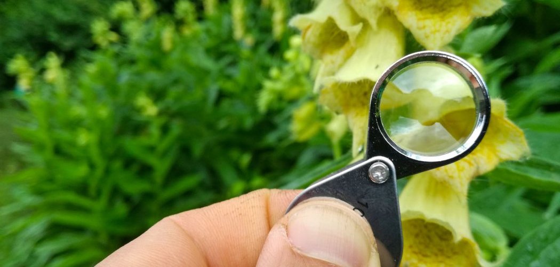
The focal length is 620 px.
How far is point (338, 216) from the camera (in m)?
0.119
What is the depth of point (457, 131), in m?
0.118
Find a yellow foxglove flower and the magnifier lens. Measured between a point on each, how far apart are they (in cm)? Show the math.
Yellow foxglove flower: pixel (362, 75), depth: about 12.6 cm
Magnifier lens: pixel (428, 109), depth: about 11.9 cm
Difference in the image plane: about 1.4 cm
Depth difference = 12.6 - 11.9 = 0.7 cm
Straight-line distance = sqrt(difference in the image plane^2 + depth difference^2) = sqrt(1.4^2 + 0.7^2) = 1.6 cm
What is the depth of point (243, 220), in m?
0.148
